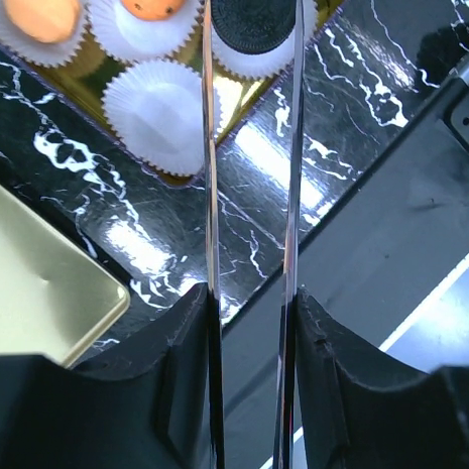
Would the round orange cookie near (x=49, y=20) survive a crop that discards everything to the right of the gripper? Yes.
If the right side of the image is trimmed away right up to the gripper, is the round orange cookie removed? No.
